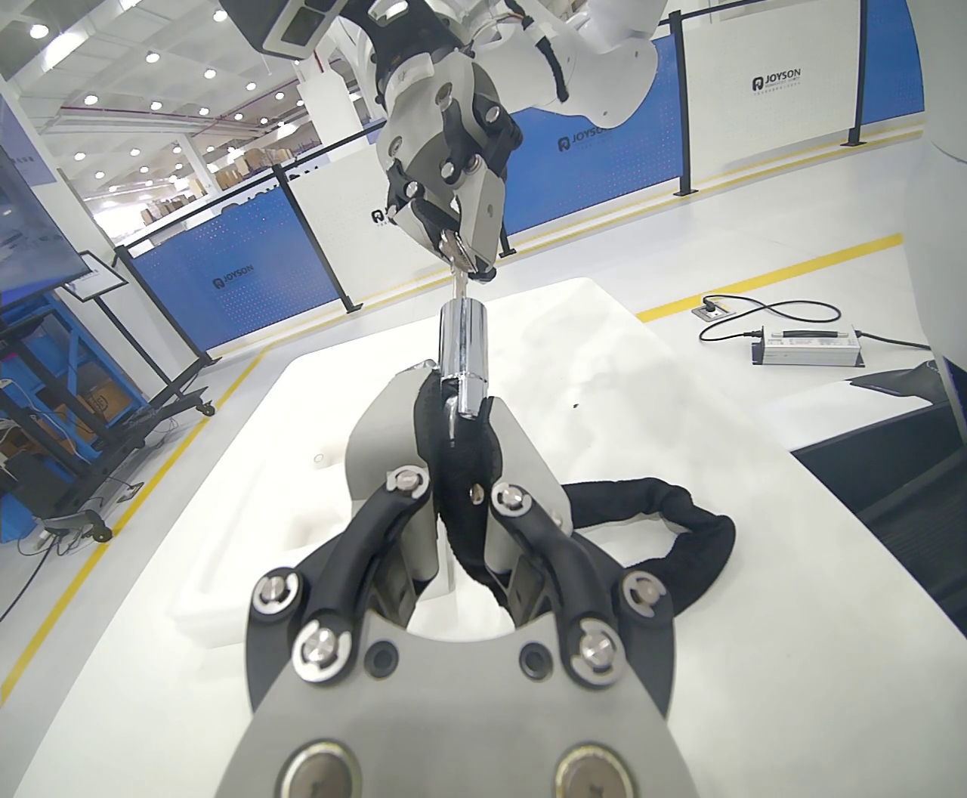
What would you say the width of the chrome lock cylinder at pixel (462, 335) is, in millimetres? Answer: 17mm
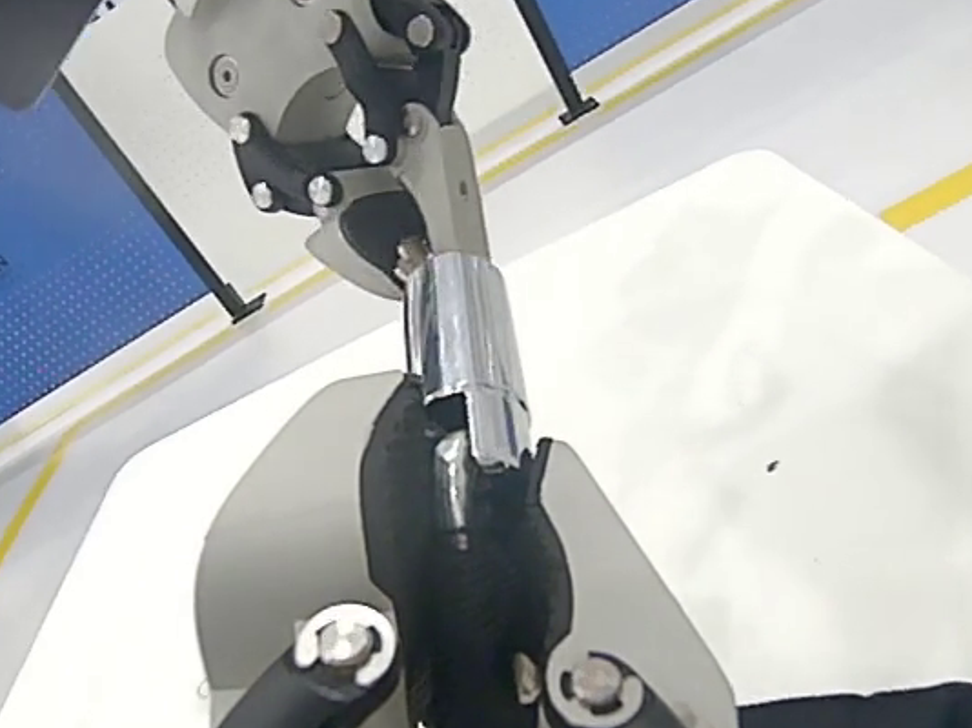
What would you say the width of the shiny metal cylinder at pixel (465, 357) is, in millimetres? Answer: 16mm
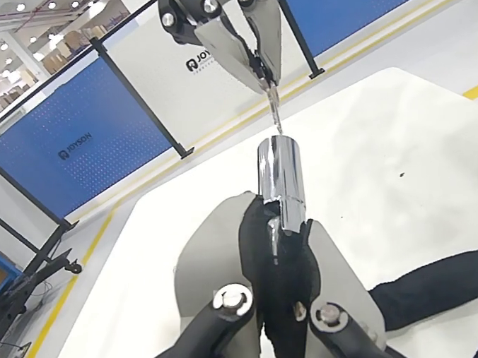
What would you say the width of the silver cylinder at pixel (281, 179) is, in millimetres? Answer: 17mm
